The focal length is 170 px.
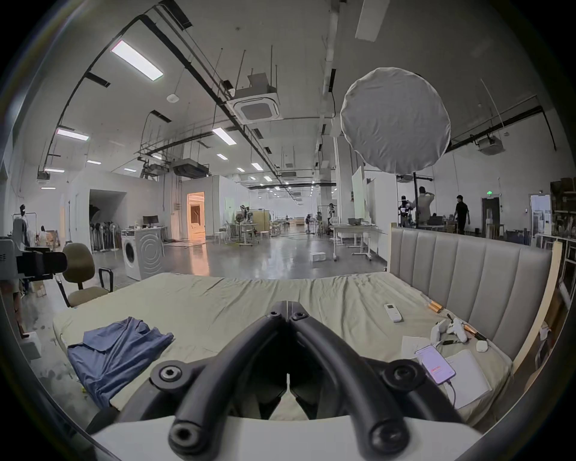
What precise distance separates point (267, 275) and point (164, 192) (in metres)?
7.18

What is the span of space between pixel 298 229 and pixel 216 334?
23.692 feet

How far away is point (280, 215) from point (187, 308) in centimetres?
722.8

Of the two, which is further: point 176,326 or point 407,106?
point 407,106

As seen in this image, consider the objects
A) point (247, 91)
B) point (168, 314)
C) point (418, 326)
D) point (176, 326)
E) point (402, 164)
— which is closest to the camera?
point (418, 326)

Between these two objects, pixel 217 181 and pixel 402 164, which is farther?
pixel 217 181

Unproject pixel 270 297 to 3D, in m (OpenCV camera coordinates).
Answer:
(-0.101, 0.375, 0.898)

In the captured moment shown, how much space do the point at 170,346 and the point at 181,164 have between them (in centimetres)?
742.1

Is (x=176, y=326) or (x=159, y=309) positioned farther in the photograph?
(x=159, y=309)

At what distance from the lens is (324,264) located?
325.2cm

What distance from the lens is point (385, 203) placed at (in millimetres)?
2924

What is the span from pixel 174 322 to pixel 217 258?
3.85 metres

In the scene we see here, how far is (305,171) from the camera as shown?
8214mm

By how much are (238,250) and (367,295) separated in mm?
4813

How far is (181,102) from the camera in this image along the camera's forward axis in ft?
13.57

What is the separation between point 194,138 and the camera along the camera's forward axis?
470.8cm

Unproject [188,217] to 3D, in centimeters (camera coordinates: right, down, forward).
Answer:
(-477.6, -62.9, 724.4)

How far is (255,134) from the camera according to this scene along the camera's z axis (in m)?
7.31

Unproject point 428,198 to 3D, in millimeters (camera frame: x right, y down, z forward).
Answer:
(3602, -813, 3333)

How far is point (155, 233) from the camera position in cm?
232.8

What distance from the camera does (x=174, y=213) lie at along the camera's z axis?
6.86 metres

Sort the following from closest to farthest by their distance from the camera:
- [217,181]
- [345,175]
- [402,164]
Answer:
[402,164] → [345,175] → [217,181]

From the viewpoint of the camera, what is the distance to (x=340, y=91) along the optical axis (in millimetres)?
4331
